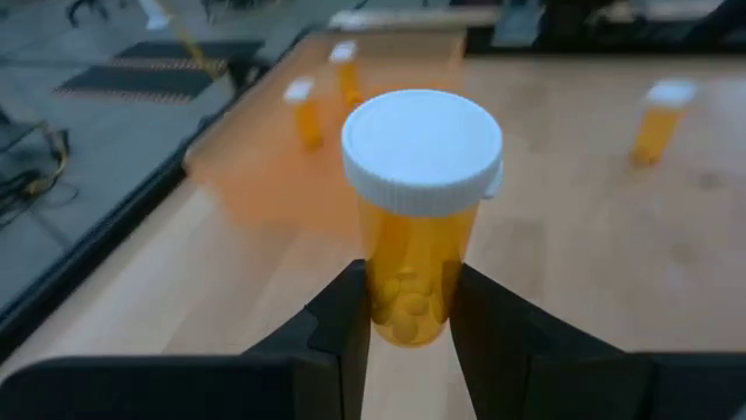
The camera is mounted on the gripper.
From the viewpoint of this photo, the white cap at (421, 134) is 0.06 m away.
